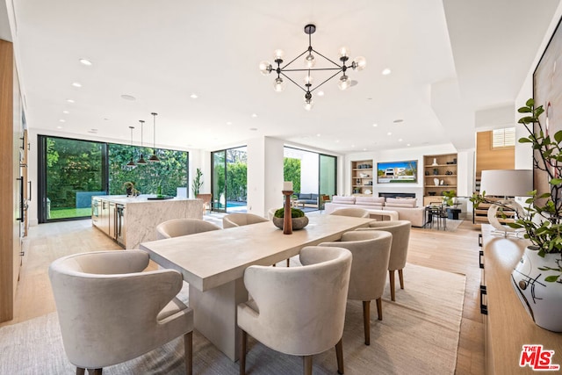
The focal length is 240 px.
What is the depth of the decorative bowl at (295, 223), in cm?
230.3
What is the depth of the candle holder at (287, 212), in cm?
213.9
